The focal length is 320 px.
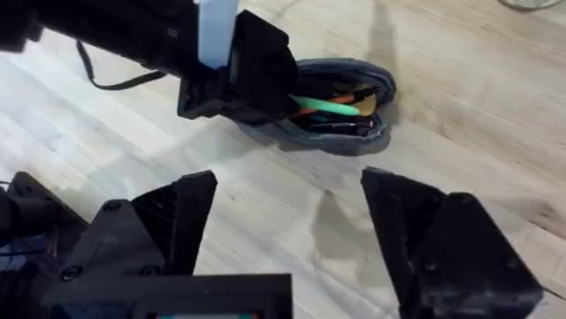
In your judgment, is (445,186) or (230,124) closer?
(445,186)

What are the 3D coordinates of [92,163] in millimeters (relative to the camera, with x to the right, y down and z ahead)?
(-329, 15, 547)

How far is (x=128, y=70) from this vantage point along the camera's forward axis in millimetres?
549

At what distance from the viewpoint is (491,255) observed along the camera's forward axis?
0.117 metres

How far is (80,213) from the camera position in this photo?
1.775 feet

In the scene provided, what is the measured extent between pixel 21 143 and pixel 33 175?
0.227 ft

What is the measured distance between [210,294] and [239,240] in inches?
14.96

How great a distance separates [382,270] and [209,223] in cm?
24.8

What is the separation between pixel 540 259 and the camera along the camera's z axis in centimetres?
36.2

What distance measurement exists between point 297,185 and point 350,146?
0.111m

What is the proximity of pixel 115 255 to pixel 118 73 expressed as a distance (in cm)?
52.3

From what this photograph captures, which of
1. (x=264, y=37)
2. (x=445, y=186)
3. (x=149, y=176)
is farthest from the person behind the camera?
(x=149, y=176)

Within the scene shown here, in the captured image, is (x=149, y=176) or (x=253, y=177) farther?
(x=149, y=176)

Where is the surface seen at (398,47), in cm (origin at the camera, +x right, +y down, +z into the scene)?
(14.9, -14.3, 43.2)

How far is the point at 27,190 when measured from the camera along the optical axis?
0.564 meters

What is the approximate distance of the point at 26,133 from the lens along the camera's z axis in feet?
1.953

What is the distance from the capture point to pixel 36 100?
1.963ft

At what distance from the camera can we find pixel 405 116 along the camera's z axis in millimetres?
420

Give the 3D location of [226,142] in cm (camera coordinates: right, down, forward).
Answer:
(-9.0, -1.8, 48.4)

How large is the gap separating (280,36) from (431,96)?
0.226 meters

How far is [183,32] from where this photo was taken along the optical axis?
219 millimetres

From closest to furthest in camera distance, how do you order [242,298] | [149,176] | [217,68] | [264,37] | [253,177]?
[242,298] < [217,68] < [264,37] < [253,177] < [149,176]

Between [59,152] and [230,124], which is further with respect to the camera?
[59,152]
